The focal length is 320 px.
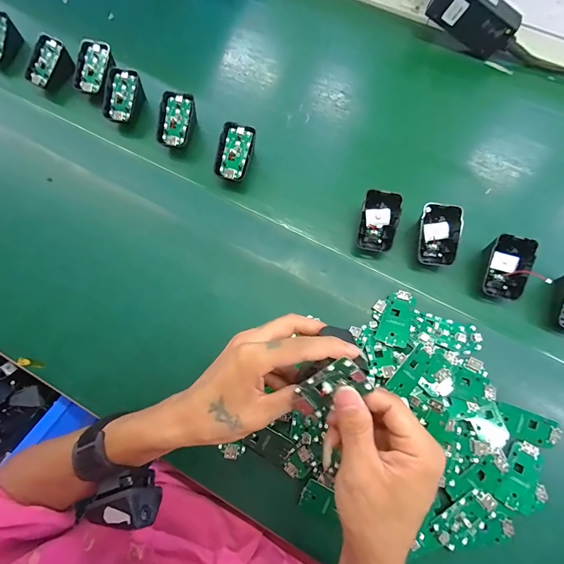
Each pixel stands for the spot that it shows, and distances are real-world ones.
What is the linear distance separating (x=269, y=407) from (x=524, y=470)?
27.5 centimetres

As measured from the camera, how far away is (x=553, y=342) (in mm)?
375

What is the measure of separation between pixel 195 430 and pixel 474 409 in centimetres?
27.3

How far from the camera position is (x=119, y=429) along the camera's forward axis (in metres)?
0.26

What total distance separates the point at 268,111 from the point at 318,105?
0.236ft

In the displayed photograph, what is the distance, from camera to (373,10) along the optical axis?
524 millimetres

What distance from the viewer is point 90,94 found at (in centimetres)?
46.9

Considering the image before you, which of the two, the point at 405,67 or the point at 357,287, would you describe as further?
the point at 405,67

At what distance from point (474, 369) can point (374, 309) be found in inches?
4.73

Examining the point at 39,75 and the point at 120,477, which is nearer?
the point at 120,477

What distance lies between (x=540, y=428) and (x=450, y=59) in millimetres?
518

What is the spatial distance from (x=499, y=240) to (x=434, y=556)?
32.7 cm

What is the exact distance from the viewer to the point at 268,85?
18.68 inches

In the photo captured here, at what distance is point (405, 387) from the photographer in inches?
12.88

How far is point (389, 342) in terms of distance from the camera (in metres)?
0.34

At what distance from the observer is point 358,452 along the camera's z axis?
21.2 centimetres

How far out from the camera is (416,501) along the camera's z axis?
0.20 meters

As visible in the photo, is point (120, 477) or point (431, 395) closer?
point (120, 477)

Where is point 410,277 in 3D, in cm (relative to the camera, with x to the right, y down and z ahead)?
(15.7, -0.6, 39.4)

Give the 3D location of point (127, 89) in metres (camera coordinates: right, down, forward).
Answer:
(-0.212, -0.263, 0.442)

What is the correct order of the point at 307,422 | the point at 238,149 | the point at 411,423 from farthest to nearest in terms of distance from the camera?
the point at 238,149 > the point at 307,422 > the point at 411,423

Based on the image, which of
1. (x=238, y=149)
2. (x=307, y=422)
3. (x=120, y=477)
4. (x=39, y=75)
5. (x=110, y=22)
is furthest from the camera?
(x=110, y=22)

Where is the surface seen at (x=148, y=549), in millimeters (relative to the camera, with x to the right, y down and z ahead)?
(-151, 304, 353)
